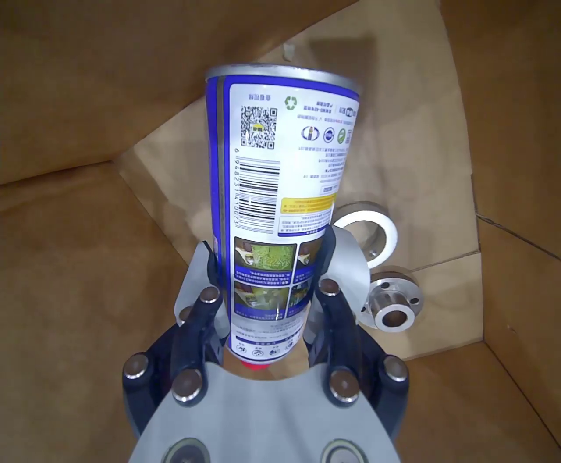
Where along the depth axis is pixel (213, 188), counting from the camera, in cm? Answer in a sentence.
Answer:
It's roughly 9.0 centimeters from the lens.
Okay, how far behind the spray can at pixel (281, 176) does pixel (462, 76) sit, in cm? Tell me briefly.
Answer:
Close to 3.4 centimeters.
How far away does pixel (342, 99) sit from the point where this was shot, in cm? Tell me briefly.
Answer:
Somewhere near 6.9 centimeters.
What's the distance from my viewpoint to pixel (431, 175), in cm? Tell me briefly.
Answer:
About 13.9 centimeters.
